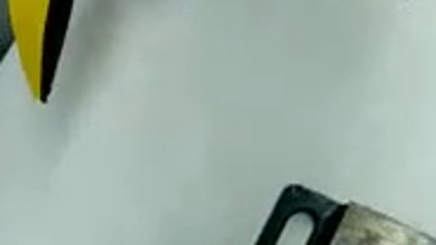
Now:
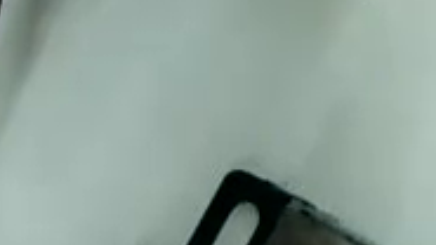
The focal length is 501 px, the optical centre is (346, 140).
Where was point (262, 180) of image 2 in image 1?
[314, 192]
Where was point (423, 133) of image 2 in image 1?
out of view
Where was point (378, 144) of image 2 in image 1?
[416, 153]
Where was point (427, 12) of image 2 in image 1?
out of view
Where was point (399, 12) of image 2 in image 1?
[426, 43]
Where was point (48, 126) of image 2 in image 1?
[109, 142]
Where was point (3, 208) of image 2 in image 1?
[61, 220]
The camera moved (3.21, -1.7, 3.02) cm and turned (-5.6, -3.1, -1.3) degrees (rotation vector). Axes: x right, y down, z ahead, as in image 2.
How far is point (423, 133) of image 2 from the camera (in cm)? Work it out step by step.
Same point in image 1: out of view, so can't triangulate
Estimated depth ~ 19.8 cm
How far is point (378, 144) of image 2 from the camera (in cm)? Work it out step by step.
Same point in image 1: (416, 153)
Lens distortion: small
Corrected for the turn = (416, 153) rotated by (5.6, 3.1, 1.3) degrees = (444, 106)
Disparity in x = 444 - 378 = 66 px
Pixels from centre = 444 - 346 = 98 px
Depth = (focal length * move right - pixels from centre * move ahead) / disparity = (501 * 3.21 - 98 * 3.02) / 66 = (1608.21 - 295.96) / 66 = 1312.25 / 66 = 19.9 cm
